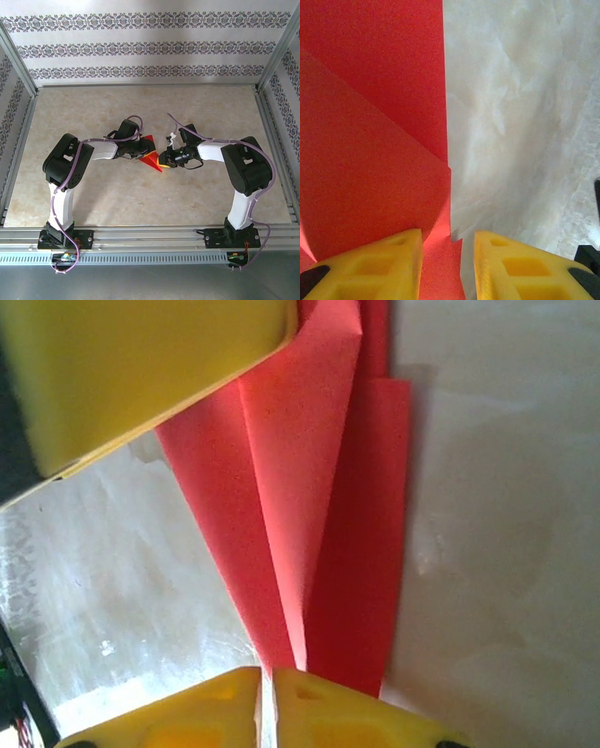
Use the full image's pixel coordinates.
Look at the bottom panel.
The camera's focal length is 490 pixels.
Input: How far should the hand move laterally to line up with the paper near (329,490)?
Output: 1.1 cm to the right.
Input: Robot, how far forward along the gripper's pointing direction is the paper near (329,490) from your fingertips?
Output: 1.3 cm.
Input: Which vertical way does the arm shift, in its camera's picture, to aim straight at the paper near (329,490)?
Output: Up.
